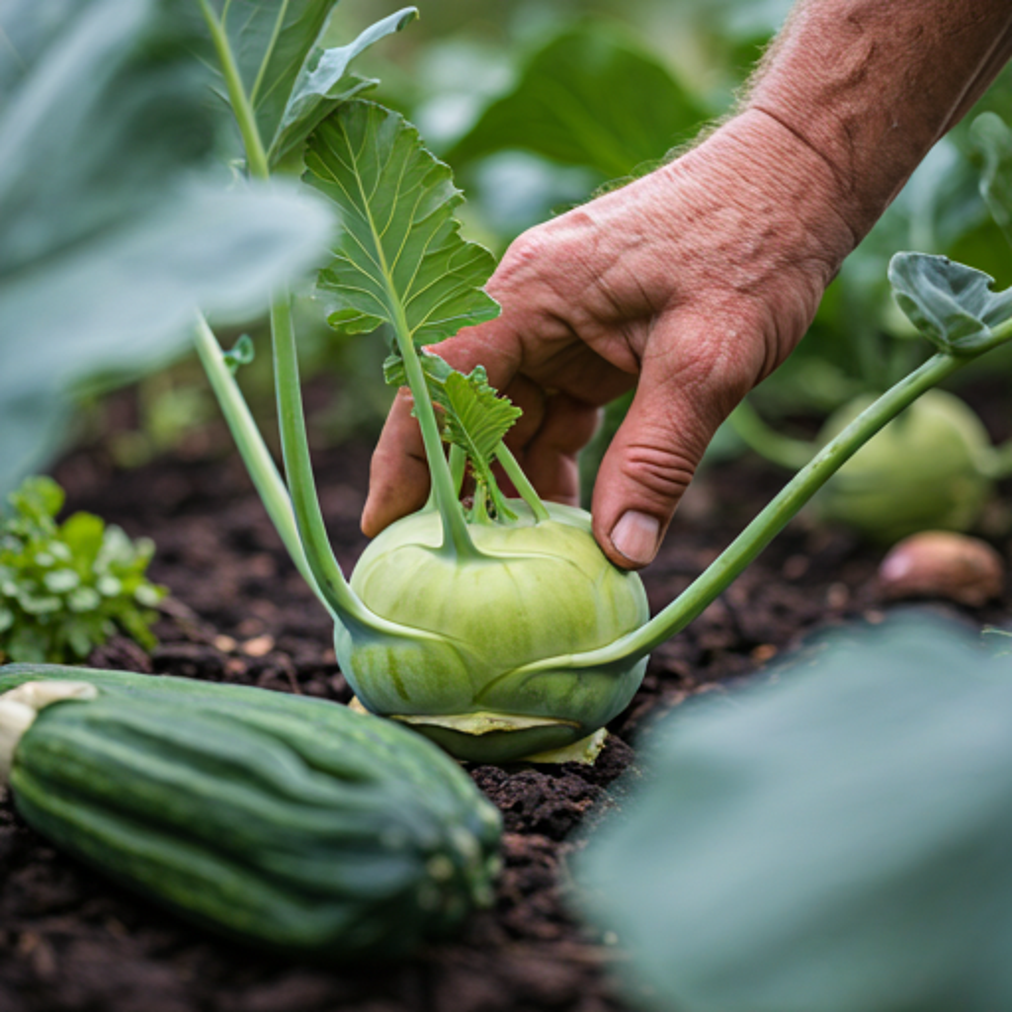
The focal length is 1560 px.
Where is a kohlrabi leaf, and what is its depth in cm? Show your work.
Location: (588, 105)
Endpoints: (447, 153), (690, 95)
Size in pixels = √((690 − 447)² + (153 − 95)²) = 250 px
Real size ≈ 15.3 cm
Distance from the camera = focal length × real size ÷ size in pixels = 1560 × 15.3 ÷ 250 = 95.5 cm
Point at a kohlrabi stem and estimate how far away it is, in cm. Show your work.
Location: (771, 514)
Endpoints: (514, 673), (1009, 325)
Size in pixels = √((1009 − 514)² + (673 − 325)²) = 605 px
Real size ≈ 19.5 cm
Distance from the camera = focal length × real size ÷ size in pixels = 1560 × 19.5 ÷ 605 = 50.3 cm
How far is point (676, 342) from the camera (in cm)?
53.7
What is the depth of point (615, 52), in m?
0.92
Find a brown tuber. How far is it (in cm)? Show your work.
Location: (943, 568)
Endpoints: (880, 566), (1003, 572)
Size in pixels = √((1003 − 880)² + (572 − 566)²) = 123 px
Real size ≈ 6.0 cm
Distance from the camera = focal length × real size ÷ size in pixels = 1560 × 6.0 ÷ 123 = 76.1 cm
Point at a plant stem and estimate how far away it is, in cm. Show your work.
Location: (303, 473)
Endpoints: (275, 299), (338, 615)
Size in pixels = √((338 − 275)² + (615 − 299)²) = 322 px
Real size ≈ 10.3 cm
Distance from the camera = focal length × real size ÷ size in pixels = 1560 × 10.3 ÷ 322 = 49.9 cm
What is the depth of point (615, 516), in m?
0.53
